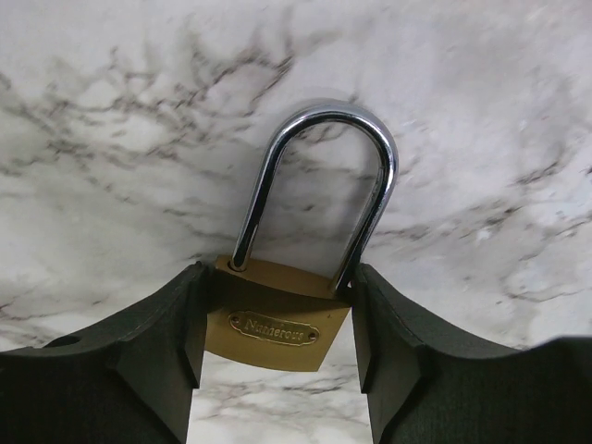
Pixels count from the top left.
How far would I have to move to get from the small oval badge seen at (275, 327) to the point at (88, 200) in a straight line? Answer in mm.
86 millimeters
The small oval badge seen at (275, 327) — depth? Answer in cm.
14.3 centimeters
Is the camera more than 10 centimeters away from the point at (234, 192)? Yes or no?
yes
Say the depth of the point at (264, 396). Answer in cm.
19.5 centimeters
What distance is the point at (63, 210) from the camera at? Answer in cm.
13.6 centimeters
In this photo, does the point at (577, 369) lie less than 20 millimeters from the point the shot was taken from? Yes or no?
no
